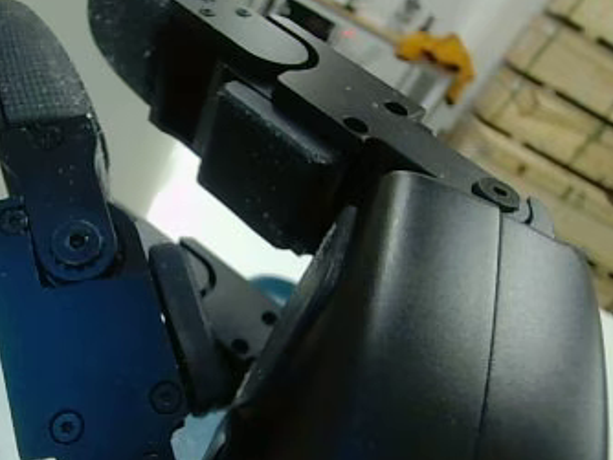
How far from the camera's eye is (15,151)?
7.5 cm

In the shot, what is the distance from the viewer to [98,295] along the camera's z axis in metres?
0.073

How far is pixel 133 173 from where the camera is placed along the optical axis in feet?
0.797

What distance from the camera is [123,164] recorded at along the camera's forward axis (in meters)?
0.237

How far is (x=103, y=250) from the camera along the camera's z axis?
0.075m
